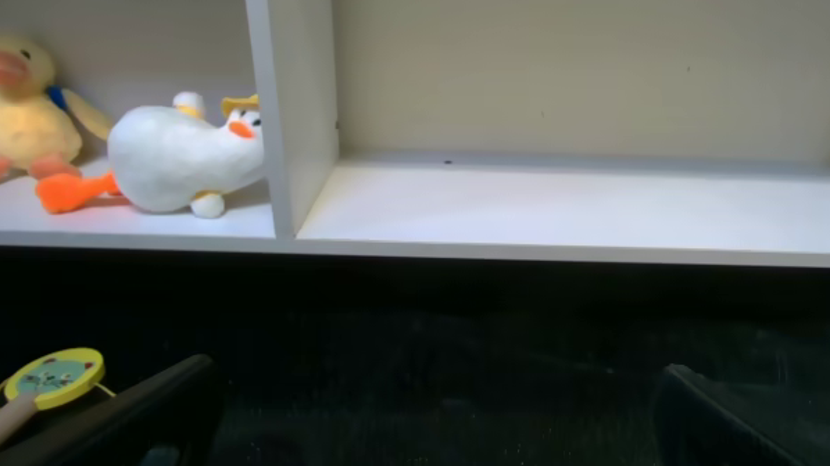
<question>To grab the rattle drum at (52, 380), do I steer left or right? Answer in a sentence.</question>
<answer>To line up with the rattle drum at (52, 380), the gripper must shift left.</answer>
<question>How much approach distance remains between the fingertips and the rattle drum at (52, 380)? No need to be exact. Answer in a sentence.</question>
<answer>The axial distance from the jaws to the rattle drum at (52, 380) is 13 centimeters.</answer>
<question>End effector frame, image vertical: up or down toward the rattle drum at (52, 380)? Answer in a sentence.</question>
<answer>In the camera picture, the vertical way to aim at the rattle drum at (52, 380) is down.</answer>
